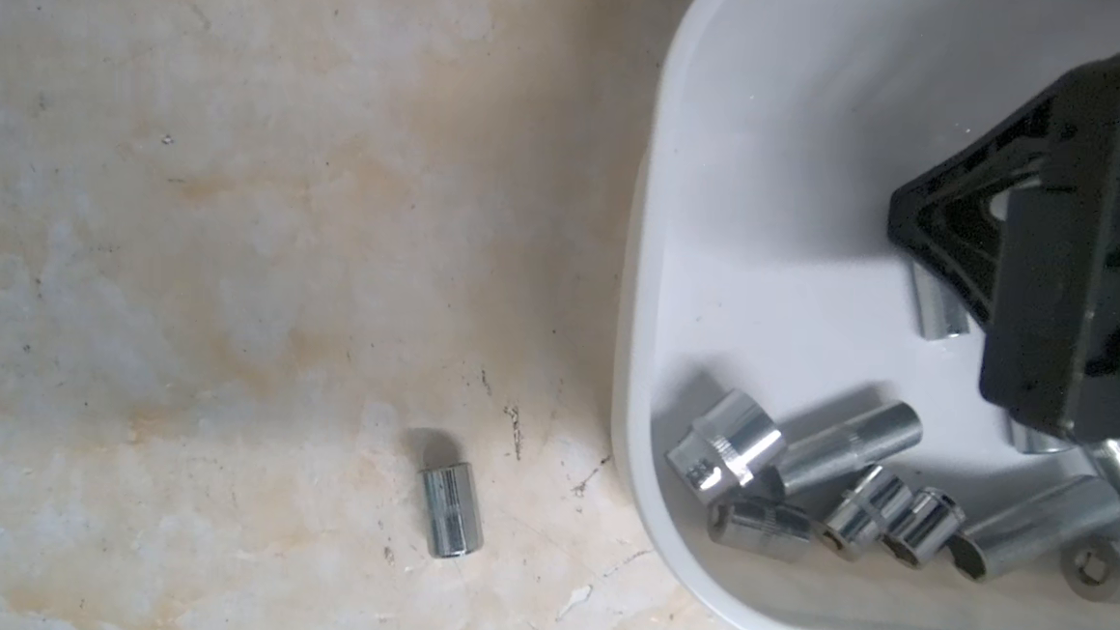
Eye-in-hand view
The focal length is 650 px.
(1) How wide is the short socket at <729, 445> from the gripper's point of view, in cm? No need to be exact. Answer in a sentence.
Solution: To grasp the short socket at <729, 445>, the gripper must open about 3cm.
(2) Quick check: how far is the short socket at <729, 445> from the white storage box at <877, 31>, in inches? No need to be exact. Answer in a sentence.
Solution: The actual distance between the short socket at <729, 445> and the white storage box at <877, 31> is close to 5in.
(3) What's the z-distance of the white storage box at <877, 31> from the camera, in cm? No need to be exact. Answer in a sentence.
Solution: In this image, the depth of the white storage box at <877, 31> is roughly 18cm.
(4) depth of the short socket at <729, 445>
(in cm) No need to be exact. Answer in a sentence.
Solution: Relative to the camera, the short socket at <729, 445> sits at a depth of 19cm.
